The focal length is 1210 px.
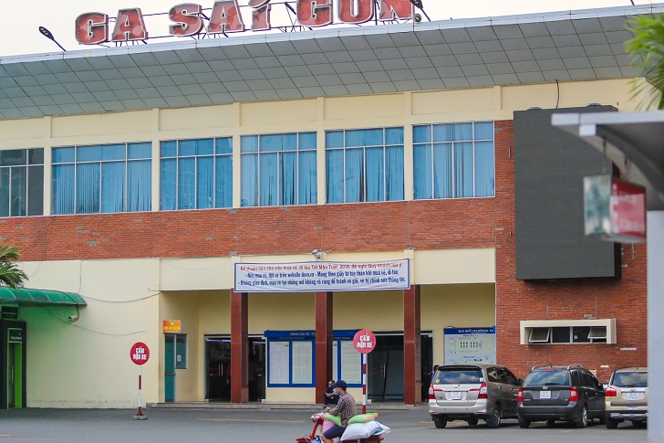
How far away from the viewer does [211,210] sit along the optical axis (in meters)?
43.2

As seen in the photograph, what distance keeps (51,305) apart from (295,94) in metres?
11.9

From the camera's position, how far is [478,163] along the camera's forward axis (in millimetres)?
40308

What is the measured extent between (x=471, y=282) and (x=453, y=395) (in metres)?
9.12

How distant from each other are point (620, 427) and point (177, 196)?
732 inches

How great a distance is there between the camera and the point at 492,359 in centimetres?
4302

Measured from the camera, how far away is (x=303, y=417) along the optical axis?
3830 cm

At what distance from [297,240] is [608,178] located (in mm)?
34016

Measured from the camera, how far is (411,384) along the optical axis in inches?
1591

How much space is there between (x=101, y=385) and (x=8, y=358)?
3618mm

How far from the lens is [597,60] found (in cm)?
3855

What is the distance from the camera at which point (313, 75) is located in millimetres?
41170

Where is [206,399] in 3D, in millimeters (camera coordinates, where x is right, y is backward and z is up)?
(-4800, -46483, -6805)

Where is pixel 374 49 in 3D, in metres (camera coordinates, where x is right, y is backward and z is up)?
(1.38, -39.48, 5.59)

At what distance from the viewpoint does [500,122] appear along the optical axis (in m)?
40.0

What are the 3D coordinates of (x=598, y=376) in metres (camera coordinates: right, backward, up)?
(8.30, -38.28, -4.82)

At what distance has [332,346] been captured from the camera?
4307cm

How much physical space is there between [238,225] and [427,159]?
23.5ft
